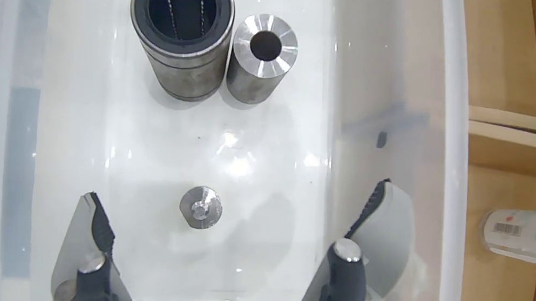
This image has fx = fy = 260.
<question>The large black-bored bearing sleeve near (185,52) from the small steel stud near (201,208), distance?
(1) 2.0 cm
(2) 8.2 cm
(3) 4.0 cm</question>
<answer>(2)</answer>
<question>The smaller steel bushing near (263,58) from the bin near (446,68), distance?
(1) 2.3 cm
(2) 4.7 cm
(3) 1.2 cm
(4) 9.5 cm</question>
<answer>(4)</answer>
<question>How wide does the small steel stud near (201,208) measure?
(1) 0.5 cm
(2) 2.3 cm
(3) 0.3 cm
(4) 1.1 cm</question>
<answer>(2)</answer>
